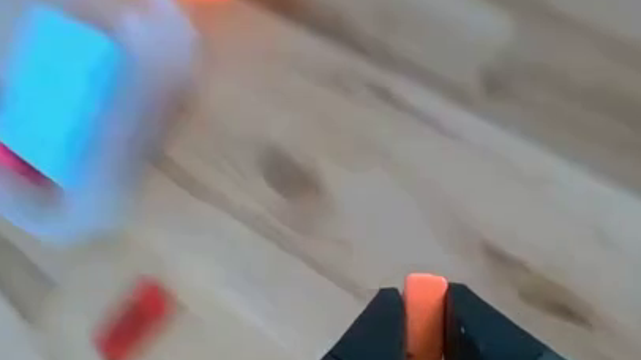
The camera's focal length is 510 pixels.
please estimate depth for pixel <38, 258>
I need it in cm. Pixel <38, 258> sits about 30.2 centimetres away.
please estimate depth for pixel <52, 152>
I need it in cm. Pixel <52, 152> sits about 27.5 centimetres away.
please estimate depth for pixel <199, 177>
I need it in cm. Pixel <199, 177> sits about 26.6 centimetres away.
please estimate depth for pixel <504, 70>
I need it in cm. Pixel <504, 70> sits about 21.3 centimetres away.
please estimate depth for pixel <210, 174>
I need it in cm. Pixel <210, 174> sits about 26.4 centimetres away.
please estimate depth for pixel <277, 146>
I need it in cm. Pixel <277, 146> sits about 25.1 centimetres away.
